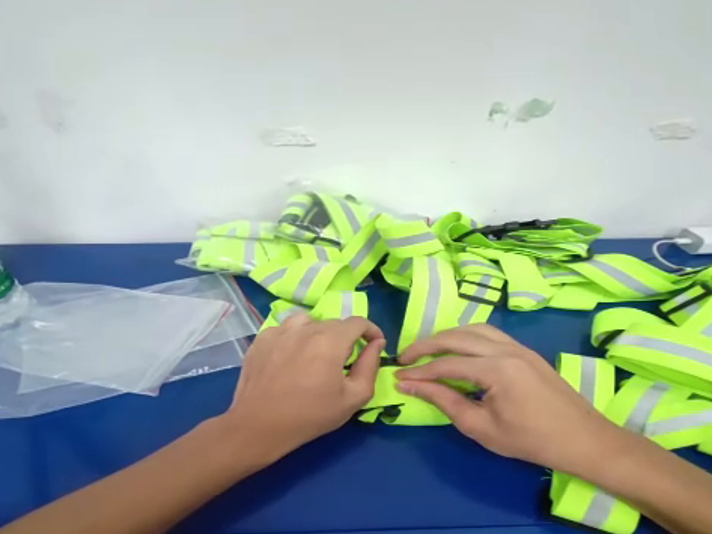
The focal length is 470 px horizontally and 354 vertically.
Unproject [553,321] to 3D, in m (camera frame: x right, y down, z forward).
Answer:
(0.179, 0.067, 0.432)

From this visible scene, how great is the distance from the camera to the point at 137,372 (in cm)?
31.7

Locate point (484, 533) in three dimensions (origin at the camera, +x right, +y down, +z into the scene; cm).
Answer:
(7.6, 20.8, 25.5)

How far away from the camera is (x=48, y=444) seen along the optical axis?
577 millimetres

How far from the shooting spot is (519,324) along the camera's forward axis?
0.433 m

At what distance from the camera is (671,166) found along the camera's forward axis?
55.5cm

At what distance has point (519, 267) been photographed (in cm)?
47.2

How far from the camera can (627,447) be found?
237mm

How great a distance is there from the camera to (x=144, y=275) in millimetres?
538

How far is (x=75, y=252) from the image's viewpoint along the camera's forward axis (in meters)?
0.528

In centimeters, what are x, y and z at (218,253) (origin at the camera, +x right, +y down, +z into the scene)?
(-12.7, -1.5, 43.8)

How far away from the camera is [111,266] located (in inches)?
21.05
